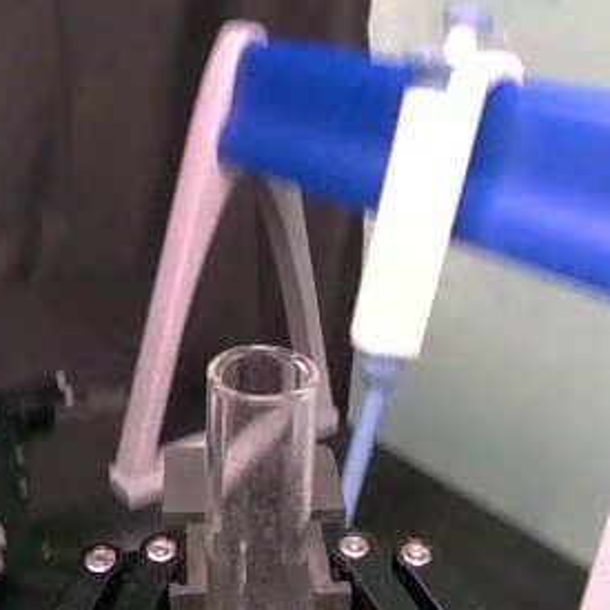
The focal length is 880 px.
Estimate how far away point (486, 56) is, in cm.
34.9
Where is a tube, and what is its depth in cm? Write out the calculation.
Location: (260, 438)
Edge pixels: (207, 501), (311, 501)
Span in the image = 311 − 207 = 104 px
True span ≈ 1.7 cm
Distance from the camera = focal length × true span / span in the image = 880 × 1.7 / 104 = 14.4 cm
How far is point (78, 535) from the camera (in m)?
0.501
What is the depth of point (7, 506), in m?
0.346
